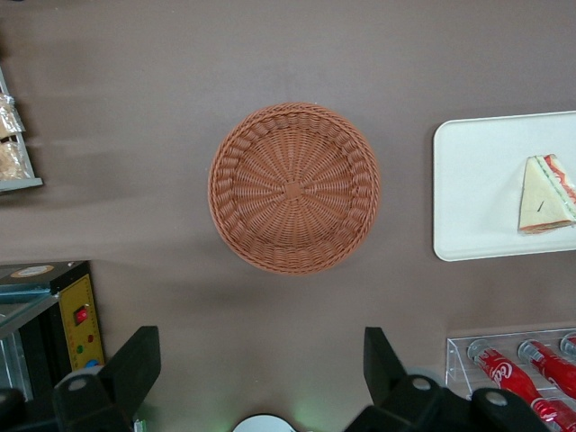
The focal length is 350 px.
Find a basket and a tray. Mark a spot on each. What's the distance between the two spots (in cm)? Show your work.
Basket: pixel (294, 180), depth ≈ 63.1 cm
Tray: pixel (481, 153), depth ≈ 64.6 cm
Offset in the image plane ≈ 35.1 cm
Depth offset = 64.6 - 63.1 = 1.5 cm
Distance = sqrt(offset in the image plane^2 + depth offset^2) = sqrt(35.1^2 + 1.5^2) = 35.1 cm
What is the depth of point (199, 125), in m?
0.619
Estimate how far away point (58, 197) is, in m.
0.636
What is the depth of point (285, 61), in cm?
60.3
